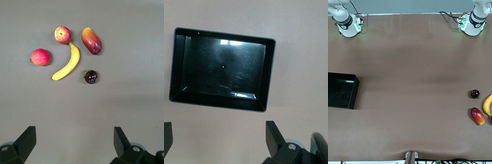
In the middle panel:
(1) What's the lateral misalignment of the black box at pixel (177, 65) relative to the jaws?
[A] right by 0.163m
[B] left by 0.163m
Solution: B
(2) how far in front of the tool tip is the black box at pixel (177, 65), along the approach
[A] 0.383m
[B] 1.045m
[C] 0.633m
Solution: A
